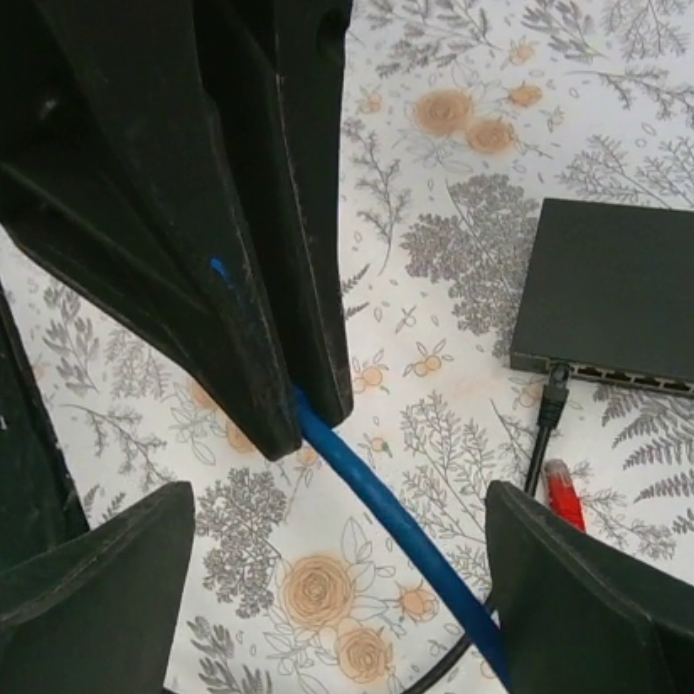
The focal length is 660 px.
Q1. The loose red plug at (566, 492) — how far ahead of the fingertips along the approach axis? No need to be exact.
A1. 10 centimetres

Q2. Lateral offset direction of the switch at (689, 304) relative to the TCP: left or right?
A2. right

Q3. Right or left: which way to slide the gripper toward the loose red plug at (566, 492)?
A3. right

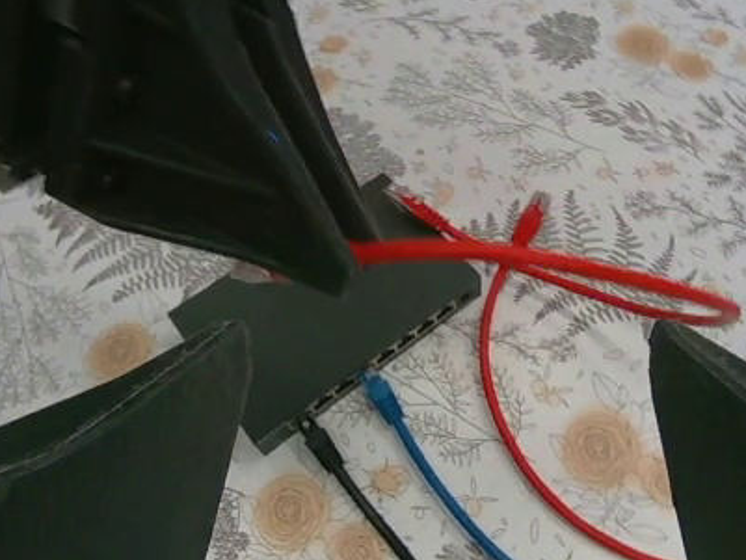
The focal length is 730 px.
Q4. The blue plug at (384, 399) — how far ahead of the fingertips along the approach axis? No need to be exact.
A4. 11 centimetres

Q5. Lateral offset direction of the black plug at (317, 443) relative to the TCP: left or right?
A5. left

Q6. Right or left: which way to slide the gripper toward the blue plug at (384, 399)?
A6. left

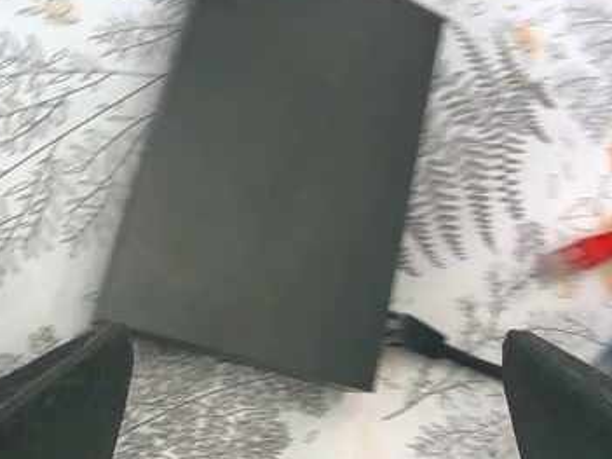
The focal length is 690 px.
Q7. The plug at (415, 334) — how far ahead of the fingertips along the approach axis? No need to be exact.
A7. 7 centimetres

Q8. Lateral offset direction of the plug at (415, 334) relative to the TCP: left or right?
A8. right

